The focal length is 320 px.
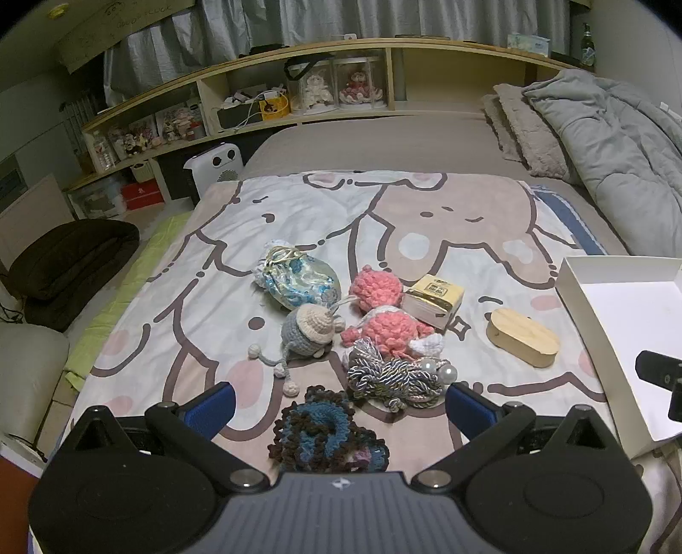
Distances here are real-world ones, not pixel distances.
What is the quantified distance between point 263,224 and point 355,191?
19.2cm

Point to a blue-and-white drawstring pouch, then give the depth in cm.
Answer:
(294, 277), 37.9 cm

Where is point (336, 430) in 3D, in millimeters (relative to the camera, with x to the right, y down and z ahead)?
(-2, 88, 220)

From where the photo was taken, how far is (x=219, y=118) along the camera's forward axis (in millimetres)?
1061

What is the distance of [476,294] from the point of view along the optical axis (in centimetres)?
38.2

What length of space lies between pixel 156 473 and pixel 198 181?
1140 millimetres

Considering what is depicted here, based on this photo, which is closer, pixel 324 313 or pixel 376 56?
pixel 324 313

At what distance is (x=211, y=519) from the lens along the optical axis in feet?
0.15

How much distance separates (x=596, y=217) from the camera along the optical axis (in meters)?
0.53

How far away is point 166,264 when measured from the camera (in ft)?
1.55

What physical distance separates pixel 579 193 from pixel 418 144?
469 mm

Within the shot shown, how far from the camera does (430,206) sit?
0.53 metres

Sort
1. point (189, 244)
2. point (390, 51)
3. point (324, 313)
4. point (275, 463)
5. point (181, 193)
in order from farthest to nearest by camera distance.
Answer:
point (181, 193) > point (390, 51) > point (189, 244) > point (324, 313) > point (275, 463)

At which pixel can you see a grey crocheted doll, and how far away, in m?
(309, 333), 0.311 m

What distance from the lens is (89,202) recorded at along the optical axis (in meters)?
1.26

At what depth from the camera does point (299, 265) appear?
0.38 meters

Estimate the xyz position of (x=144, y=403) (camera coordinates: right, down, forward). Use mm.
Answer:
(-210, 101, 285)

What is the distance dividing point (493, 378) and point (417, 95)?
1296mm

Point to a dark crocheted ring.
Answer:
(324, 435)

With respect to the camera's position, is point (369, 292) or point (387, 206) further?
point (387, 206)
